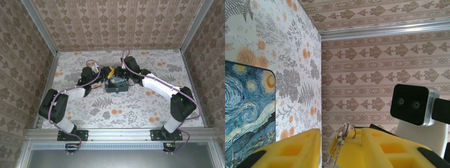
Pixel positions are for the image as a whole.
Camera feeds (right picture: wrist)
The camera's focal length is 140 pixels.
[request] How far is the key located at (338, 144) from me, looking through this camera, in centimetres?
[reply] approx. 9.6 cm
[request] To get my fingers lined up with the key located at (338, 144), which way and how far do I move sideways, in centimetres?
[reply] 0.2 cm left
[request] Find the gripper-frame vertical offset from the pointing axis to the key located at (338, 144). Report lengths in centimetres.
[reply] 0.8 cm down
